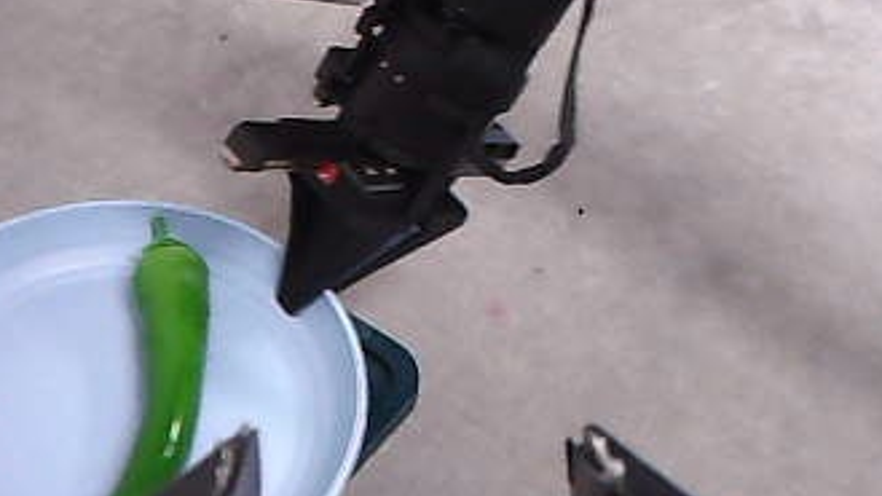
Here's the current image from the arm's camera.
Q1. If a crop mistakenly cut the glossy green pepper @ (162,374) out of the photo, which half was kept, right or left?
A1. right

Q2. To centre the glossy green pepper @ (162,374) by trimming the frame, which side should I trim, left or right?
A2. right

